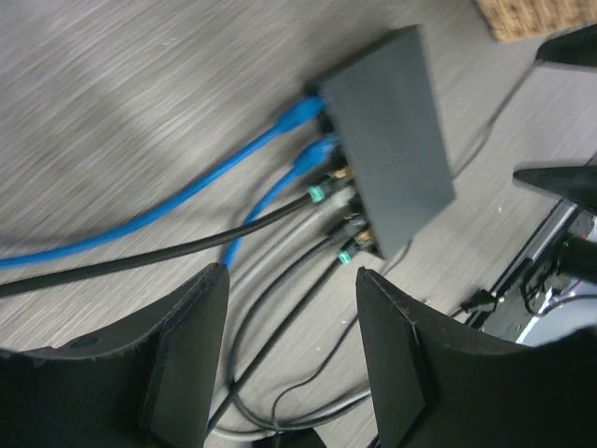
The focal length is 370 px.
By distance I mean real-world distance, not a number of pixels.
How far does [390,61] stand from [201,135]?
0.479 feet

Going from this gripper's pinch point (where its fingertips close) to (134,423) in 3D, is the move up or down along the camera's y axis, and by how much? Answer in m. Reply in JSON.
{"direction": "down", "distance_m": 0.017}

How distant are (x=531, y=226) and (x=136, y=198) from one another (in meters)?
0.507

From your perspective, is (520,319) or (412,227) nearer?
(412,227)

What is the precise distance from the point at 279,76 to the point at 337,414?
1.042 ft

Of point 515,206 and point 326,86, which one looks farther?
point 515,206

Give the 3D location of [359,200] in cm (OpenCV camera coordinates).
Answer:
(4.7, -2.0, 28.9)

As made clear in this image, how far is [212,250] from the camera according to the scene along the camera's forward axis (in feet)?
0.829

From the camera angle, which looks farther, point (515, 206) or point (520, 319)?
point (520, 319)

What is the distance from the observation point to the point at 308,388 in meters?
0.341

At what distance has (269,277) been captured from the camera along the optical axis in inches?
11.16

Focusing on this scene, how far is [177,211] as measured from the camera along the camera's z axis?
232 millimetres

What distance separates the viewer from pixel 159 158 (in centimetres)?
21.8

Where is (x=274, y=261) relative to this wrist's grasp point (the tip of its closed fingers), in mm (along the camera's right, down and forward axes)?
(-16, 9, 133)

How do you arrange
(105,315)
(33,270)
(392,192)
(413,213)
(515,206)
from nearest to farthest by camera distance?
(33,270)
(105,315)
(392,192)
(413,213)
(515,206)

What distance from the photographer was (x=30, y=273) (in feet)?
0.644

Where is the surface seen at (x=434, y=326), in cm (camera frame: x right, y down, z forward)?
(3.1, 2.3, 8.3)

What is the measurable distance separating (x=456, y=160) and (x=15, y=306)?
37.9cm

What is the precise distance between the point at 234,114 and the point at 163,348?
0.188m

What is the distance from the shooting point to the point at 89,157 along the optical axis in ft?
0.650

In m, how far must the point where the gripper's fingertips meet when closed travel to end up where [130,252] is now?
0.124

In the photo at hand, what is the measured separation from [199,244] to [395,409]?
0.147 m

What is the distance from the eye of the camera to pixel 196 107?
222 mm

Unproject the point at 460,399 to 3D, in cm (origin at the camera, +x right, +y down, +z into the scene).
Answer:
(2.5, 2.7, 5.7)

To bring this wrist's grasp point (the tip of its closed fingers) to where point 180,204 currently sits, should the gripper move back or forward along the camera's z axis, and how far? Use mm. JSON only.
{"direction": "forward", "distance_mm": 83}

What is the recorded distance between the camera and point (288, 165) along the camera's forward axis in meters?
0.268

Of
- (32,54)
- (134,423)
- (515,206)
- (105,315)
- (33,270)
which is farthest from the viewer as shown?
(515,206)
